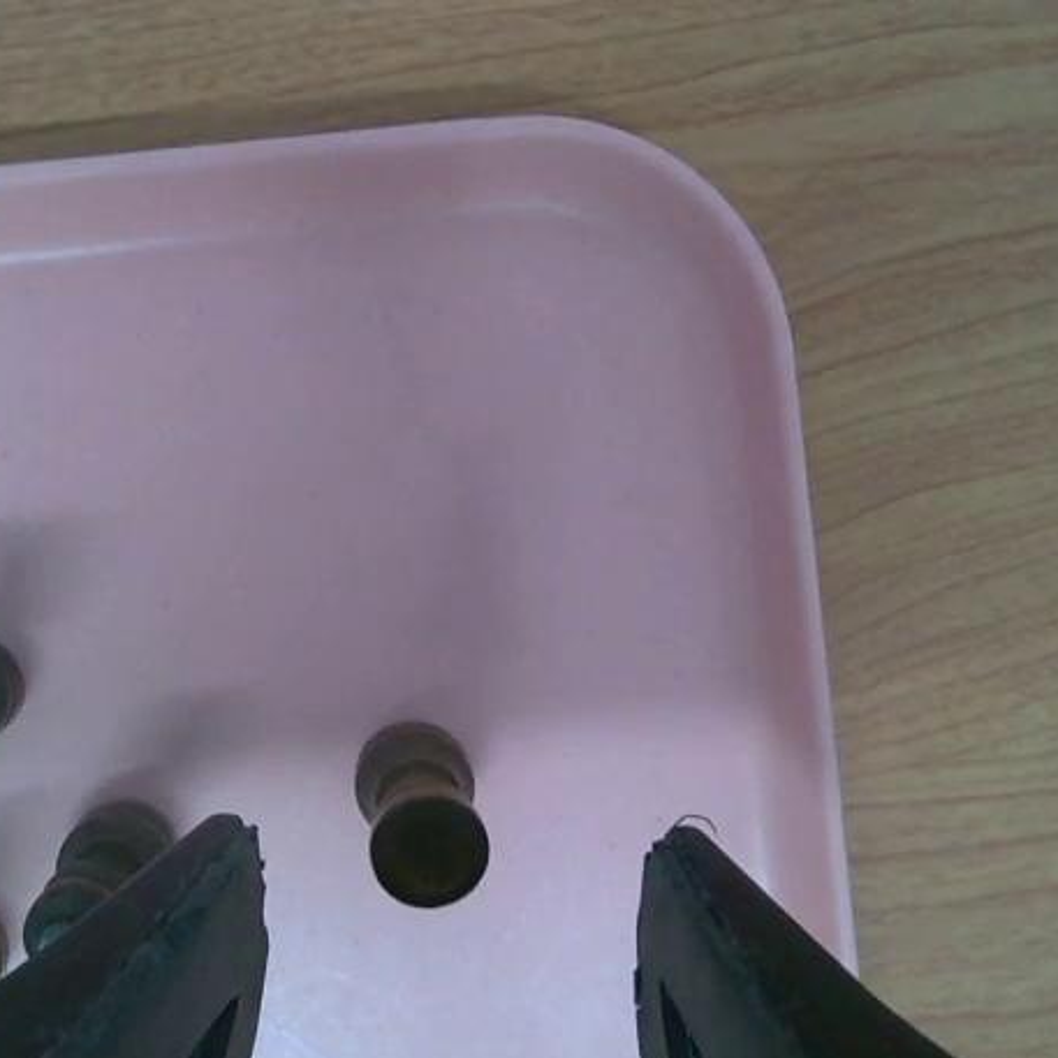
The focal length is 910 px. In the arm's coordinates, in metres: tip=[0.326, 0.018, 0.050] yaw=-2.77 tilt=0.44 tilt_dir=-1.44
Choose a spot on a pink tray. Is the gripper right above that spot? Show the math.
Pink tray: at (304, 441)
Where the gripper would land: (455, 851)
Offset right in the picture ≈ -0.019 m
Offset up in the picture ≈ 0.049 m
Picture right, in the arm's axes = (cos(yaw), sin(yaw)) = (cos(-2.77), sin(-2.77)) = (-0.932, -0.363)
Picture up, in the arm's axes = (-sin(yaw), cos(yaw)) = (0.363, -0.932)
Move = offset right × picture right + offset up × picture up = -0.019 × (-0.932, -0.363) + 0.049 × (0.363, -0.932) = (0.035, -0.039) m
Goal = tip + move = (0.326, 0.018) + (0.035, -0.039) = (0.361, -0.021) m
Length of the move = √(0.035² + (-0.039)²) = 0.052 m
Lined up (within 0.02 m)? 0.052 ≥ 0.02, so no
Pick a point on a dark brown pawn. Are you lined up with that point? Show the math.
Dark brown pawn: at (119, 839)
Where the gripper would land: (455, 851)
Offset right in the picture ≈ -0.044 m
Offset up in the picture ≈ -0.004 m
Picture right, in the arm's axes = (cos(yaw), sin(yaw)) = (cos(-2.77), sin(-2.77)) = (-0.932, -0.363)
Picture up, in the arm's axes = (-sin(yaw), cos(yaw)) = (0.363, -0.932)
Move = offset right × picture right + offset up × picture up = -0.044 × (-0.932, -0.363) + (-0.004) × (0.363, -0.932) = (0.040, 0.020) m
Goal = tip + move = (0.326, 0.018) + (0.040, 0.020) = (0.366, 0.038) m
Length of the move = √(0.040² + 0.020²) = 0.045 m
Lined up (within 0.02 m)? 0.045 ≥ 0.02, so no
